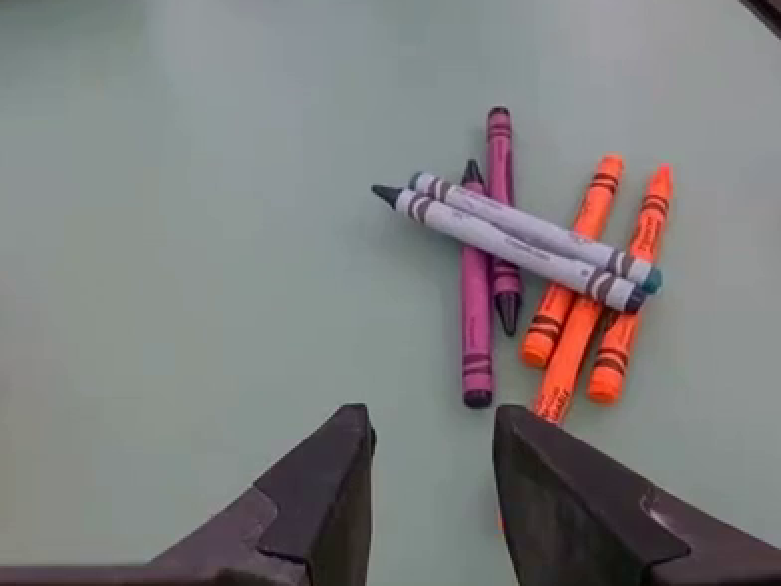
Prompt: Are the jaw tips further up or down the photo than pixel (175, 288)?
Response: Down

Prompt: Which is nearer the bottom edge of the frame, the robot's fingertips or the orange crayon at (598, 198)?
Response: The robot's fingertips

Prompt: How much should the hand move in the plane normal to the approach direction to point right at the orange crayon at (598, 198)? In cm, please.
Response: Right 6.3 cm and up 2.3 cm

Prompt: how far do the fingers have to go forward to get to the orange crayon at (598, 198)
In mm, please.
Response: 114 mm

